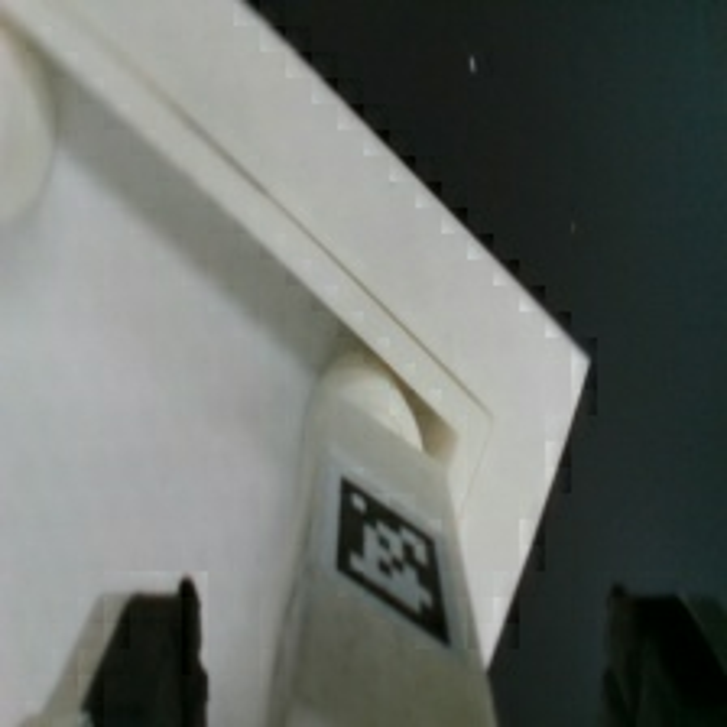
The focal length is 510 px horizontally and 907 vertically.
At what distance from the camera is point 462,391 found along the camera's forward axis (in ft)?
0.44

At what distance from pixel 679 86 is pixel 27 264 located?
0.653 ft

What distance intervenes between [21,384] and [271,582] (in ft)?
0.26

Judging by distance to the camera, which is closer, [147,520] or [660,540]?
[147,520]

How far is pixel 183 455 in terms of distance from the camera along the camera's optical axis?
0.504 ft

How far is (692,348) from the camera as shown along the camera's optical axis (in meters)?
0.17

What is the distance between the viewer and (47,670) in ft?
0.51

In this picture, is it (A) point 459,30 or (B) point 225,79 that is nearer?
(B) point 225,79

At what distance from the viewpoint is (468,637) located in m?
0.09

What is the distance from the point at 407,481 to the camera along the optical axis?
111 millimetres

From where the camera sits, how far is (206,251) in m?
0.15

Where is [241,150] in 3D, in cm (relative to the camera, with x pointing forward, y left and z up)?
(12.2, 3.0, 2.8)

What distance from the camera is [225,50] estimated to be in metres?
0.12

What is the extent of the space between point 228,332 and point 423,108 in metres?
0.07

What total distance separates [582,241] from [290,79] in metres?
0.10

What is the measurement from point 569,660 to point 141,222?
0.16m

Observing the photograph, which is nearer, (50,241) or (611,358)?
(50,241)

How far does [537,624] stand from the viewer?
176mm

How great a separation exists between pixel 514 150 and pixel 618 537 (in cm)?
8.4

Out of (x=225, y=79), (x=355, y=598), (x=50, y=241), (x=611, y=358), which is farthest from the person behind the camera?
(x=611, y=358)

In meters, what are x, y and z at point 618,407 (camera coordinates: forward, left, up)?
(0.173, -0.084, -0.009)

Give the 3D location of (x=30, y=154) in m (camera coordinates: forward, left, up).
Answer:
(0.133, 0.087, 0.030)

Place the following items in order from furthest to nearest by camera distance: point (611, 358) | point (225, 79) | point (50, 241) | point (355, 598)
1. point (611, 358)
2. point (50, 241)
3. point (225, 79)
4. point (355, 598)
